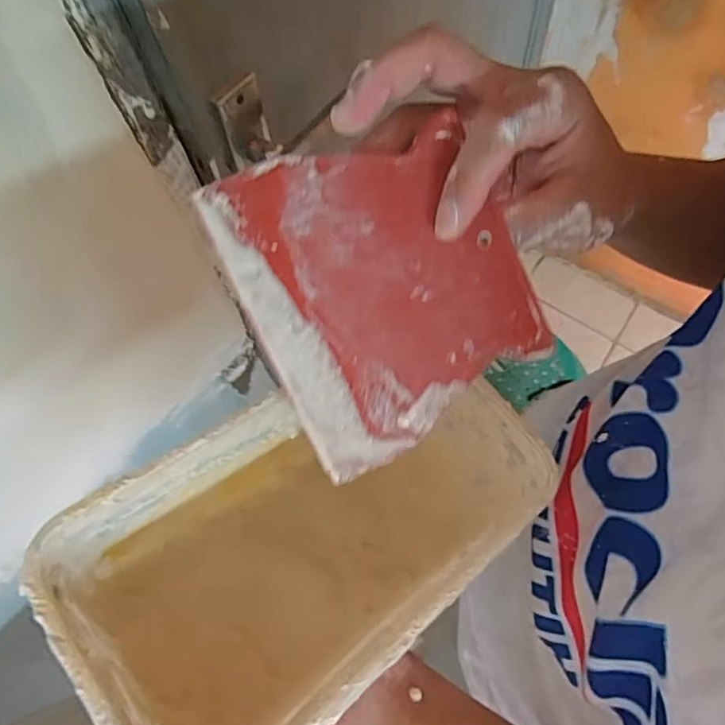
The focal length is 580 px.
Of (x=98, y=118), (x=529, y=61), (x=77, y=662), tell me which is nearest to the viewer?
(x=77, y=662)

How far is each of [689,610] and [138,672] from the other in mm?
241

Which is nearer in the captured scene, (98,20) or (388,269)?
(388,269)

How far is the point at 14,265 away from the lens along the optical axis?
1.552 feet

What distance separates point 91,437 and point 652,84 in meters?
1.180

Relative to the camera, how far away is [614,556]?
0.892 feet

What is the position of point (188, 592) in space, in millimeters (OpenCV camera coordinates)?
(-88, 117, 317)

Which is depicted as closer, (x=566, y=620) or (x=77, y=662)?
(x=77, y=662)

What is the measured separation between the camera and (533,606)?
0.322 meters

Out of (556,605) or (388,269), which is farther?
(556,605)

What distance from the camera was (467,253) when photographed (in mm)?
227

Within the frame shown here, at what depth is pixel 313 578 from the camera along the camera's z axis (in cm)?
34.2

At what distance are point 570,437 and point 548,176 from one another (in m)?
0.159

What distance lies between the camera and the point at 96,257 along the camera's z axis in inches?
21.12

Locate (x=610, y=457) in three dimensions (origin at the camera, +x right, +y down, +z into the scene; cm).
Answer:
(13.0, 4.9, 30.0)

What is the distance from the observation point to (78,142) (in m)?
0.454

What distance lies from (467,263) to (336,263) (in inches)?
2.02

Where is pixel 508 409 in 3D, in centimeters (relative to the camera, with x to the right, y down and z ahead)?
(7.1, 2.2, 28.0)

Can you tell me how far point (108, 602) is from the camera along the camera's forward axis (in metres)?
0.295

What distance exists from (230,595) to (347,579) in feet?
0.207

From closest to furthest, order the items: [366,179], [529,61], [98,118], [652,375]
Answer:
[366,179]
[652,375]
[98,118]
[529,61]

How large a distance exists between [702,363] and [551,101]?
0.459ft

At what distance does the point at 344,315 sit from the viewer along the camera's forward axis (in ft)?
0.749
